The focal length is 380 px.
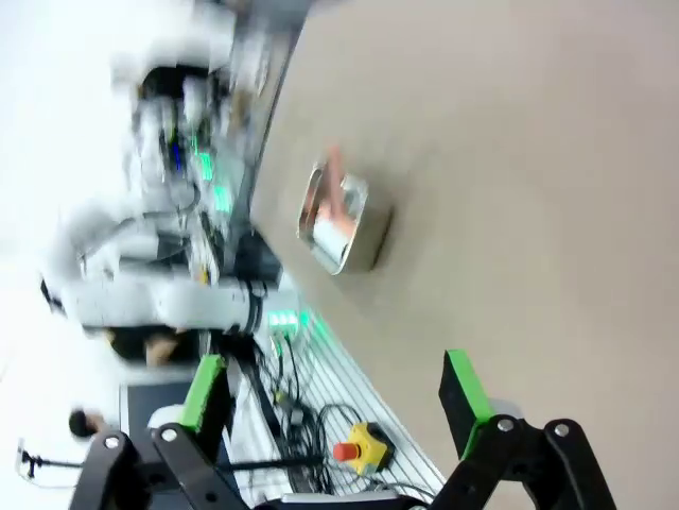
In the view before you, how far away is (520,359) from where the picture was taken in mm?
323

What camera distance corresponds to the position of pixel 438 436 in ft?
1.30

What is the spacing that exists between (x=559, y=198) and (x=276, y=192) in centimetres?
73.6

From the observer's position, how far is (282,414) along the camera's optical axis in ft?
3.47

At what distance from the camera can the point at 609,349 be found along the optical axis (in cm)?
24.9

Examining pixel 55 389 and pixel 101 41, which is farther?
pixel 101 41

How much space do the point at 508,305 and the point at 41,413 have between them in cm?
272.3

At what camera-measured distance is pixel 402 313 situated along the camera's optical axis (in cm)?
48.1

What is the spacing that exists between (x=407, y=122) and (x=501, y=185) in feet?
0.65

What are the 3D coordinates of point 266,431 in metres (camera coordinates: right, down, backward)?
(-0.224, 0.518, -1.086)

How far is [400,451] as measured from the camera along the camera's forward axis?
650 mm

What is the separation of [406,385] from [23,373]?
279.9 cm

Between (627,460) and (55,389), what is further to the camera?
(55,389)

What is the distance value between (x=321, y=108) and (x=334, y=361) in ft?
1.86

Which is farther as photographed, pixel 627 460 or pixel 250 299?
pixel 250 299

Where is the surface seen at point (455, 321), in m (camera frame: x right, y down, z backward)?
(0.125, 0.064, -0.402)

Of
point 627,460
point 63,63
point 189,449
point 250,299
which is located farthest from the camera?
point 63,63

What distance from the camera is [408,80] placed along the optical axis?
20.44 inches

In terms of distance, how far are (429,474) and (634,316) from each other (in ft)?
1.57

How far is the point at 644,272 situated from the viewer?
23.0 centimetres

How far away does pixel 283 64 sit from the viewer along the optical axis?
184.5cm

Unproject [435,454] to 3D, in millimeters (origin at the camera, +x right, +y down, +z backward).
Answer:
(109, 220, -394)

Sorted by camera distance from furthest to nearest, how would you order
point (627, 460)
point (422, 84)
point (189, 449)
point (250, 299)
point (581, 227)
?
1. point (250, 299)
2. point (422, 84)
3. point (581, 227)
4. point (627, 460)
5. point (189, 449)
